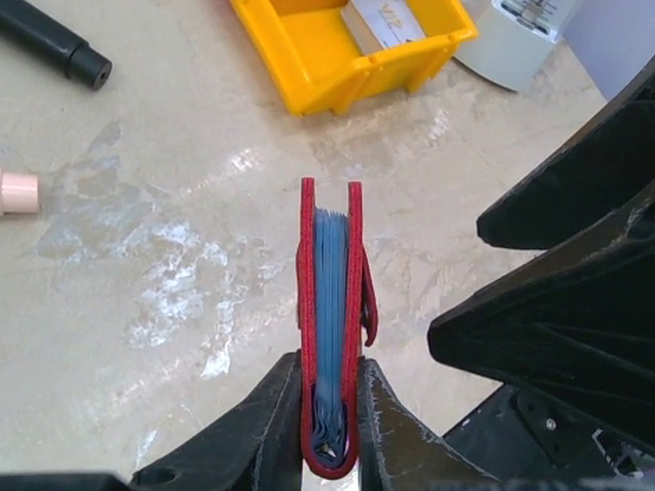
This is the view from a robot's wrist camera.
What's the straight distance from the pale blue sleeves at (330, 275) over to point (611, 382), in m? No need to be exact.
0.08 m
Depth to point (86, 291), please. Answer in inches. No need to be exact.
15 in
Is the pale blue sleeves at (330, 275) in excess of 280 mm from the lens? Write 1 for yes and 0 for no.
0
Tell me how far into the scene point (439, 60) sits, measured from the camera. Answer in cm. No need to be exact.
48 cm
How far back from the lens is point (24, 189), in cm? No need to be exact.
36 cm
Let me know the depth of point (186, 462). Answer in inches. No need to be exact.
3 in
